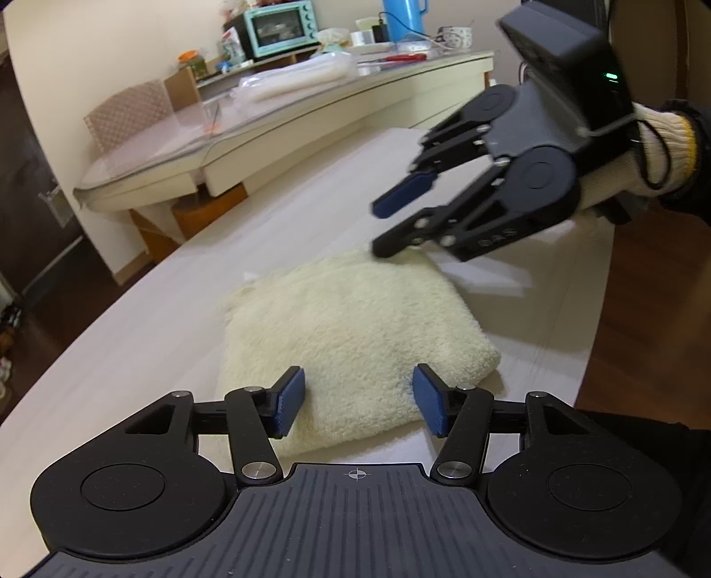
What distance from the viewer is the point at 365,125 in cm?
49.7

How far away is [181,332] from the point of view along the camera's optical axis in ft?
0.770

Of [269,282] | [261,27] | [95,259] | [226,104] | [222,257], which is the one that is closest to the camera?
[269,282]

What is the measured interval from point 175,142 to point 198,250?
0.585ft

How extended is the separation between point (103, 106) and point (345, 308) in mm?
1602

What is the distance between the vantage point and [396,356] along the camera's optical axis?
6.58 inches

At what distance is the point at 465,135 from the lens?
0.196m

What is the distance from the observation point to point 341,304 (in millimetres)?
199

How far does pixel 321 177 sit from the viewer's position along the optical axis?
38.0cm

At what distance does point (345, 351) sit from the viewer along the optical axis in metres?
0.173

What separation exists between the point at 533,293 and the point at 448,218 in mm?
79

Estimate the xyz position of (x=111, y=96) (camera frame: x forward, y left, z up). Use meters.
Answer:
(0.990, 1.107, 0.884)

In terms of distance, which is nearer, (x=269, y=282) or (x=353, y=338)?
(x=353, y=338)

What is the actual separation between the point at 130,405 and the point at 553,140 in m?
0.314

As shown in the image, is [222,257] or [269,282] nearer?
[269,282]

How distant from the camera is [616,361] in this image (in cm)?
76.7

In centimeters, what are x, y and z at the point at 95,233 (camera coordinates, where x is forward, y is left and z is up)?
(130.0, 133.9, 30.2)

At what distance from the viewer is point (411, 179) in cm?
22.4

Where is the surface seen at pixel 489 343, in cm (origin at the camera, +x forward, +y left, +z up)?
(16.2, -6.9, -2.6)

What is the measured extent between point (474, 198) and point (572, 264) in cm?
10.4

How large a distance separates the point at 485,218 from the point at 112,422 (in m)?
0.279

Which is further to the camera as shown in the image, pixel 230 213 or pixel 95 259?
pixel 95 259

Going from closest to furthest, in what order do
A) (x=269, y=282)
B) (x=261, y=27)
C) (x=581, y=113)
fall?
(x=581, y=113), (x=269, y=282), (x=261, y=27)
